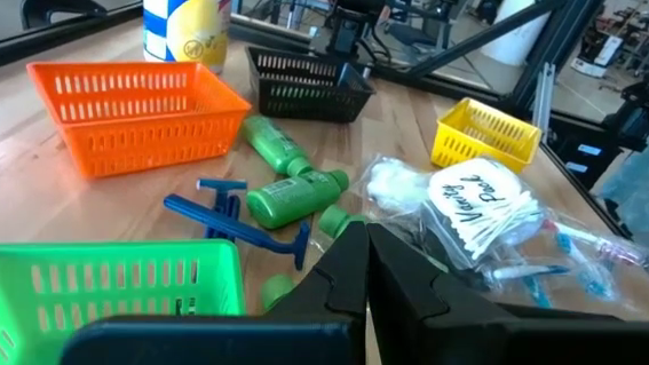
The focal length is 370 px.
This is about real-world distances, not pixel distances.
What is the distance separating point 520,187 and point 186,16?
42.6cm

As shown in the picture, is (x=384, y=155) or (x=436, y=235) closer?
(x=436, y=235)

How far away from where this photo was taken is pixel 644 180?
2.24 metres

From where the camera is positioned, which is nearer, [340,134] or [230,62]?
[340,134]

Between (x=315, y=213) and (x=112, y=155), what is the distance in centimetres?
17.1

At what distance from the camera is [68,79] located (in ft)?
1.09

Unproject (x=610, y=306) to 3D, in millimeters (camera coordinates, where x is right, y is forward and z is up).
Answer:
(257, 325, -111)

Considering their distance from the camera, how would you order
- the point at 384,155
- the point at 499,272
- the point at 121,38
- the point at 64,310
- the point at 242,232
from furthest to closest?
the point at 121,38
the point at 384,155
the point at 499,272
the point at 242,232
the point at 64,310

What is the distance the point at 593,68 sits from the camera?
4283 millimetres

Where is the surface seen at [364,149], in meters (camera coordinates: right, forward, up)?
(0.050, 0.462, 0.041)

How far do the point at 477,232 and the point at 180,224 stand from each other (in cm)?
23.6

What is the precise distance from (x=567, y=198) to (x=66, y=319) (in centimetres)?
55.1

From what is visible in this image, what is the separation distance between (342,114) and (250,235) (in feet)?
0.87

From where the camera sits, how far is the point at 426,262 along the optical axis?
0.08 m

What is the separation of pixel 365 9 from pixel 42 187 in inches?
22.06

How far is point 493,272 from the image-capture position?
298mm

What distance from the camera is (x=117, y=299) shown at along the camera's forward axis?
7.82 inches

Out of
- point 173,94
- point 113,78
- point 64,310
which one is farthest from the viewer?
point 173,94

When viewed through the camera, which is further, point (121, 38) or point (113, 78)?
point (121, 38)

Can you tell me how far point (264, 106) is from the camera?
0.45 meters

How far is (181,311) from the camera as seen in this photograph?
0.705ft

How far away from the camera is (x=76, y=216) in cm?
26.7

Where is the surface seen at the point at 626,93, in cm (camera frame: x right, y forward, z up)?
(62.2, 74.3, 18.4)
